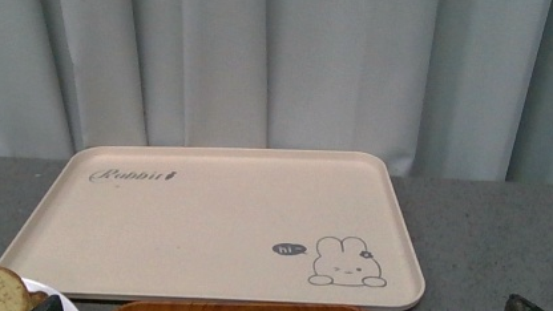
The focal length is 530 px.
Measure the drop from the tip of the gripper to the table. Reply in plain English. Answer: I'd estimate 24.4 cm.
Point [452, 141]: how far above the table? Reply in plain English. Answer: It's 4.0 cm up.
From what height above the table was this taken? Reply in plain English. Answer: The camera is at 31.6 cm.
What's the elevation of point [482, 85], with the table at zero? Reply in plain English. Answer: It's 11.3 cm up.
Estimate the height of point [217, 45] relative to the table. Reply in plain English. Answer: It's 15.2 cm up.
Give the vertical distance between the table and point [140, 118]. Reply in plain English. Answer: Its height is 5.7 cm.
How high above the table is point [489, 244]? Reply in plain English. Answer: Its height is 0.0 cm.
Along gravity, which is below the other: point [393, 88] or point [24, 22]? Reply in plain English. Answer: Point [393, 88] is lower.
